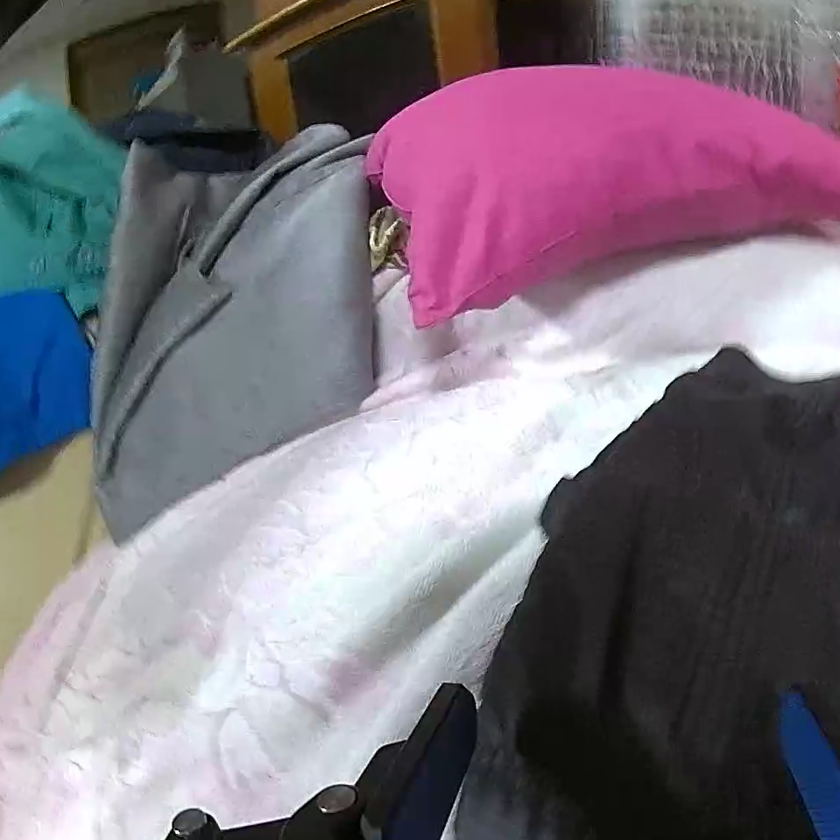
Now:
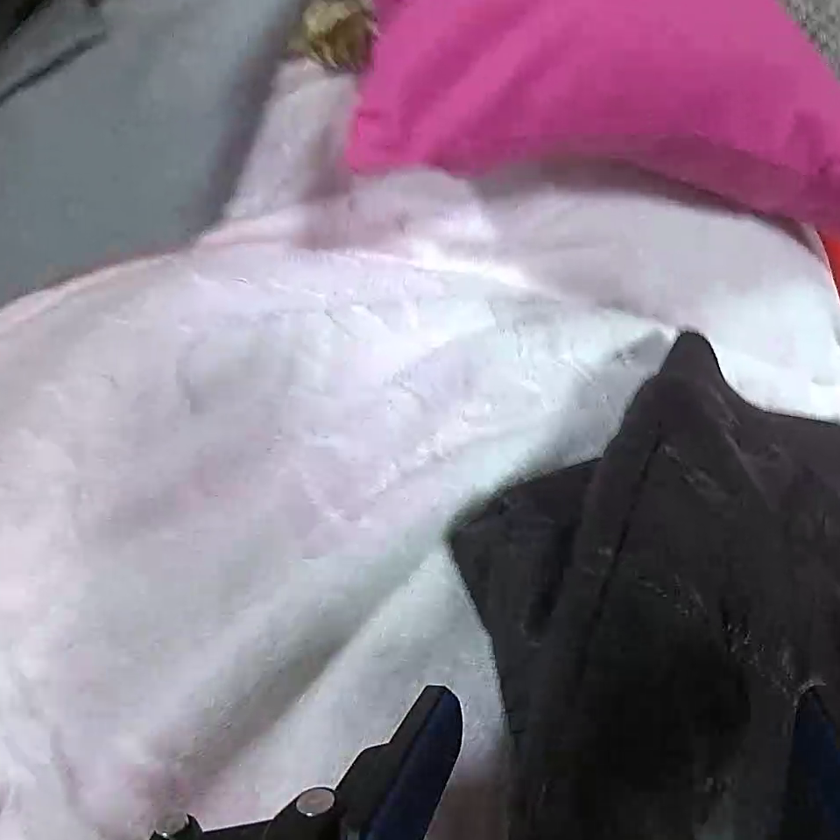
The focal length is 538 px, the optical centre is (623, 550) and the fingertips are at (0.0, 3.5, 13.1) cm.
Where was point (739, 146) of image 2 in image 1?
[670, 192]
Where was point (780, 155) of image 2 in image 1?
[708, 180]
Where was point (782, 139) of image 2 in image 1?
[701, 167]
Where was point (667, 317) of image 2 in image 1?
[718, 343]
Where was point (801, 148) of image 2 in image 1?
[724, 165]
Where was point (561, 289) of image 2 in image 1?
[634, 355]
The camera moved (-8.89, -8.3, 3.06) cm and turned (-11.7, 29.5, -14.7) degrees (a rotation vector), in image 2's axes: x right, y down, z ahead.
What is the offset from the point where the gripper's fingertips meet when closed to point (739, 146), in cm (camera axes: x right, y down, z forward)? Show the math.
Same point in image 1: (670, 192)
Lens distortion: large, but it mostly cancels out here
With the camera's turn undone = (670, 192) rotated by (11.7, -29.5, 14.7) degrees = (497, -27)
Disparity in x = 497 − 739 = -242 px
Pixels from centre = 497 − 623 = -126 px
Depth = (focal length × move right − pixels from centre × move ahead) / disparity = (538 × (-8.89) − (-126) × 3.06) / (-242) = (-4782.82 − (-385.56)) / (-242) = -4397.26 / (-242) = 18.2 cm
Right of the camera ≈ 5.1 cm
Down from the camera ≈ -17.7 cm
From the fingertips = (right, down, depth) − fingertips = (5.1, -17.7, 18.2) − (0.0, 3.5, 13.1) = (5.1, -21.2, 5.1) cm
If I closed now, would that point be between the fingertips? no
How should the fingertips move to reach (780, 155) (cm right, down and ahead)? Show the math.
Same point in image 1: (708, 180)
Lens distortion: large, but it mostly cancels out here
With the camera's turn undone = (708, 180) rotated by (11.7, -29.5, 14.7) degrees = (543, -10)
Disparity in x = 543 − 780 = -237 px
Pixels from centre = 543 − 623 = -80 px
Depth = (focal length × move right − pixels from centre × move ahead) / disparity = (538 × (-8.89) − (-80) × 3.06) / (-237) = (-4782.82 − (-244.8)) / (-237) = -4538.02 / (-237) = 19.1 cm
Right of the camera ≈ 7.3 cm
Down from the camera ≈ -18.3 cm
From the fingertips = (right, down, depth) − fingertips = (7.3, -18.3, 19.1) − (0.0, 3.5, 13.1) = (7.3, -21.8, 6.0) cm
If I closed now, would that point be between the fingertips? no
